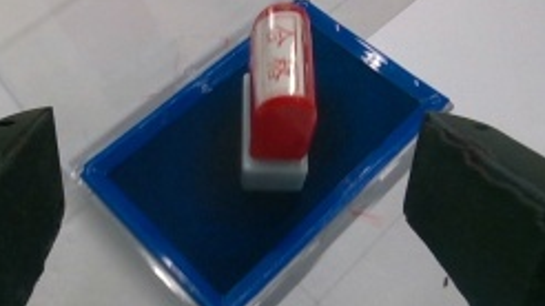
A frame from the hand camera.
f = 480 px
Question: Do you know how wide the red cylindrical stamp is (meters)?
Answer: 0.019 m.

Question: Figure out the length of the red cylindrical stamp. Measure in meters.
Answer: 0.050 m.

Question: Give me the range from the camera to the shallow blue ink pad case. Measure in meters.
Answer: 0.234 m.

